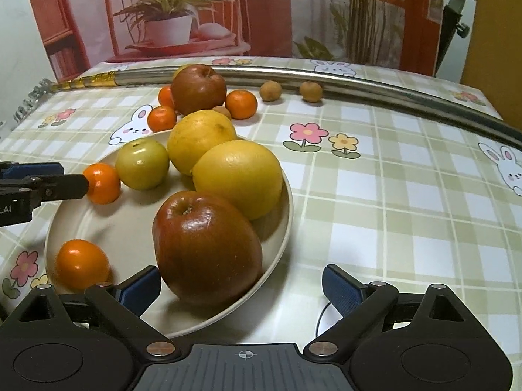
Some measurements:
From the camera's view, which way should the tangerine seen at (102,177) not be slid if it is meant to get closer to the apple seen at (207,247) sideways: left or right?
left

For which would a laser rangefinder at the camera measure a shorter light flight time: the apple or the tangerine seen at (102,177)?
the apple

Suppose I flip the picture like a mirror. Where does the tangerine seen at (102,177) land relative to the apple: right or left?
right

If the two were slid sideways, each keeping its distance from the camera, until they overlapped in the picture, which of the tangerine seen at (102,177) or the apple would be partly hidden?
the tangerine

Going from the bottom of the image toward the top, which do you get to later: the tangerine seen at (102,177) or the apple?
the tangerine

